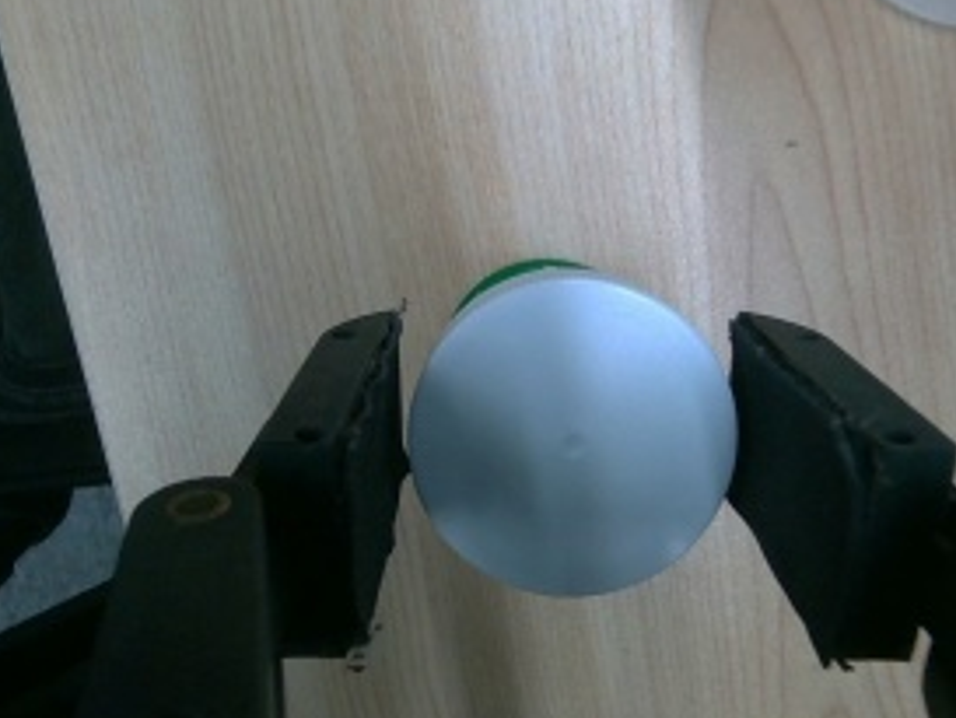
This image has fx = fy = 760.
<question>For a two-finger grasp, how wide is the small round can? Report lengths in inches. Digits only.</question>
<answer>1.4</answer>
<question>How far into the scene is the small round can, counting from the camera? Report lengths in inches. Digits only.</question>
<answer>3.3</answer>
